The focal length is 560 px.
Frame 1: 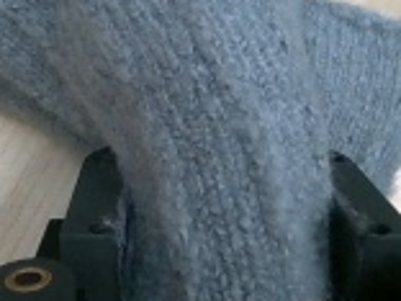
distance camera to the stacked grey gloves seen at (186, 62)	8 centimetres
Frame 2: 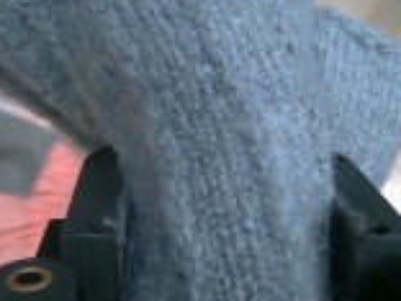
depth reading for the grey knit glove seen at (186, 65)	8 centimetres
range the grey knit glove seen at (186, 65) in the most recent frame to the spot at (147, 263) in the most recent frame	3 centimetres
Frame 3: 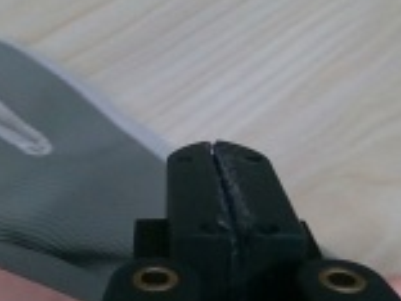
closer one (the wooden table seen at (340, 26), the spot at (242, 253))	the spot at (242, 253)
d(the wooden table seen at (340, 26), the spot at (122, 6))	9 centimetres
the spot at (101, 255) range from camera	15 centimetres
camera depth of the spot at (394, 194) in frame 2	34 centimetres
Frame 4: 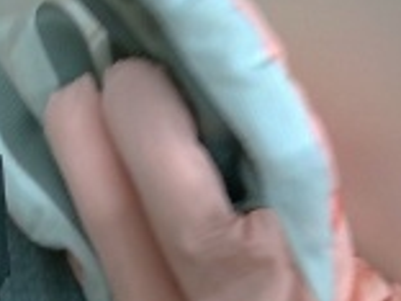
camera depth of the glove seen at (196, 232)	15 centimetres
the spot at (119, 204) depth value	17 centimetres
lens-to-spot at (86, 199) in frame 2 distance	8 centimetres
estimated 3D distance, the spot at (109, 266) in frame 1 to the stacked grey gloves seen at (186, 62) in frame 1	3 centimetres
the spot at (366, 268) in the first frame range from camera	8 centimetres
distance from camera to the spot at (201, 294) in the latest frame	15 centimetres
